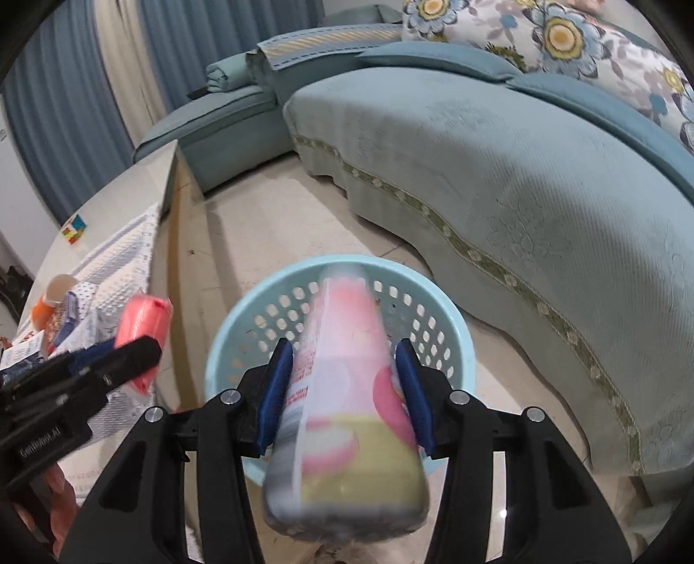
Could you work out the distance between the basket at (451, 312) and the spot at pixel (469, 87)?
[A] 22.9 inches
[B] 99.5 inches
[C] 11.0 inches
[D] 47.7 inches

[A]

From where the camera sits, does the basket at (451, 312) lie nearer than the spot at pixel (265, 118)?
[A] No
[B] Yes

[B]

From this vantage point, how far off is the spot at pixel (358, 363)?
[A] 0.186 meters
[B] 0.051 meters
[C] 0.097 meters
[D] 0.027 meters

[C]

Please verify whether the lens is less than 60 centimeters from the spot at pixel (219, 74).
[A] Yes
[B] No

[B]

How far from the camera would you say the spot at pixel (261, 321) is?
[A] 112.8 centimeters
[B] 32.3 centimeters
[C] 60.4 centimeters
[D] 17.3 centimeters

[B]

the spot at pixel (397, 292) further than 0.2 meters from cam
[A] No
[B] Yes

[B]

